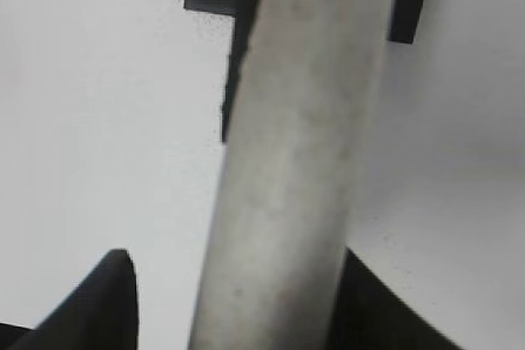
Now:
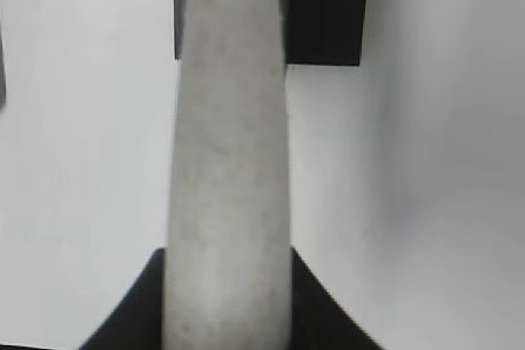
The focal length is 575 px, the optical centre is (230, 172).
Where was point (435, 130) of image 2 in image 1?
[486, 133]
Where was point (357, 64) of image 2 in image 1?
[410, 41]
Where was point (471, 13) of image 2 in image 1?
out of view
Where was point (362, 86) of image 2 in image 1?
[409, 70]
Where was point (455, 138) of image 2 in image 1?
[508, 143]
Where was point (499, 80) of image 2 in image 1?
out of view
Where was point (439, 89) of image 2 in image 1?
[502, 85]
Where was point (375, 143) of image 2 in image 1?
[412, 140]
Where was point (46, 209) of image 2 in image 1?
[12, 171]
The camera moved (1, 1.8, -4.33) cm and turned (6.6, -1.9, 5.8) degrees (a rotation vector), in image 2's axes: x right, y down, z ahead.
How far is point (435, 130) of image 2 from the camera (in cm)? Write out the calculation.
Match in image 1: (486, 133)
Lens distortion: small
Without the rotation = (486, 133) rotated by (-6.6, 1.9, -5.8) degrees = (506, 172)
Shift in x = 506 - 435 = 71 px
Pixels from centre = 506 - 230 = 276 px
Depth = (focal length * move right - pixels from centre * move ahead) / shift = (575 * 1 - 276 * (-4.33)) / 71 = (575 - (-1195.08)) / 71 = 1770.08 / 71 = 24.9 cm
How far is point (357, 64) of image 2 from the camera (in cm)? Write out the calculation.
Match in image 1: (410, 41)
Lens distortion: small
Without the rotation = (410, 41) rotated by (-6.6, 1.9, -5.8) degrees = (416, 90)
Shift in x = 416 - 357 = 59 px
Pixels from centre = 416 - 230 = 186 px
Depth = (focal length * move right - pixels from centre * move ahead) / shift = (575 * 1 - 186 * (-4.33)) / 59 = (575 - (-805.38)) / 59 = 1380.38 / 59 = 23.4 cm
